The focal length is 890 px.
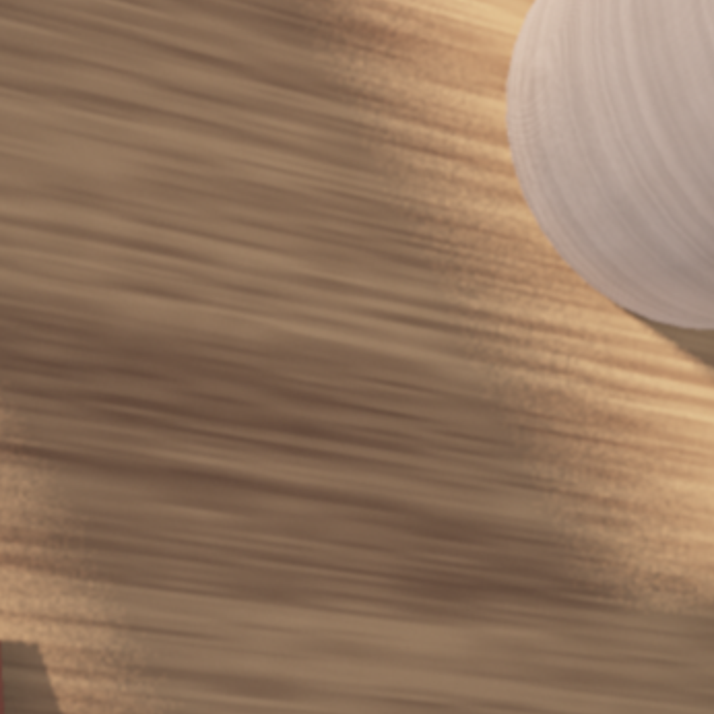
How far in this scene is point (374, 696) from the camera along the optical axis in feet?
0.474

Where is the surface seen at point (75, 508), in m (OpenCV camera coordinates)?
(-0.042, 0.023, 0.138)

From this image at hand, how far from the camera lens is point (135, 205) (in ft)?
0.461

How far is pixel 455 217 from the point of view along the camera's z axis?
14.9 cm

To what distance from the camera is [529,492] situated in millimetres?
149

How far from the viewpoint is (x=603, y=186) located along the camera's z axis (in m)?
0.124

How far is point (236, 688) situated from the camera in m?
0.141

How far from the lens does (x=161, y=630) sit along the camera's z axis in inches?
5.50

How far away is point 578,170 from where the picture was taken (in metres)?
0.128

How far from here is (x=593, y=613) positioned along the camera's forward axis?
15.0 cm

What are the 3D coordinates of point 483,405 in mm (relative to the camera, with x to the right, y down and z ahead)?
(21, 8, 148)
